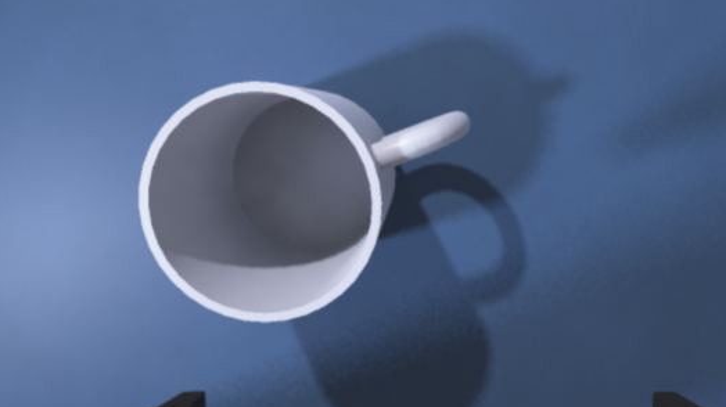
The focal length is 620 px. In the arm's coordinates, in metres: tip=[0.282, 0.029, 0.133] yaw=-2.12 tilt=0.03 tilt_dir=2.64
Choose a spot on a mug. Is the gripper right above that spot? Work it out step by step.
Mug: pixel (273, 195)
Spot straight below the gripper: (426, 237)
Gap right in the picture ≈ -0.073 m
Gap up in the picture ≈ 0.022 m
Picture right, in the arm's axes = (cos(yaw), sin(yaw)) = (cos(-2.12), sin(-2.12)) = (-0.522, -0.853)
Picture up, in the arm's axes = (-sin(yaw), cos(yaw)) = (0.853, -0.522)
Move = gap right * picture right + gap up * picture up = -0.073 * (-0.522, -0.853) + 0.022 * (0.853, -0.522) = (0.057, 0.051) m
Target = tip + move = (0.282, 0.029) + (0.057, 0.051) = (0.339, 0.080) m
Length of the move = sqrt(0.057^2 + 0.051^2) = 0.076 m
Lined up (within 0.02 m)? 0.076 >= 0.02, so no
